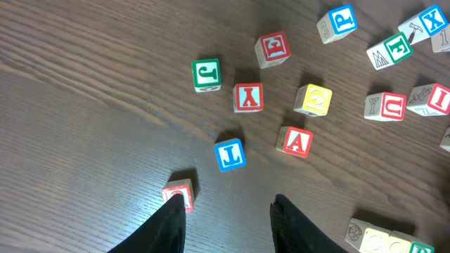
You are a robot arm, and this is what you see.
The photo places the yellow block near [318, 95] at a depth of 26.0 cm.
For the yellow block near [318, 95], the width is 2.9 cm.
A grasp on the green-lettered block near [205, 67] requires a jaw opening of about 2.9 cm.
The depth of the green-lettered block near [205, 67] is 25.1 cm.
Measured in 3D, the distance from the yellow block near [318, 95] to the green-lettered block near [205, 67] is 13.1 cm.
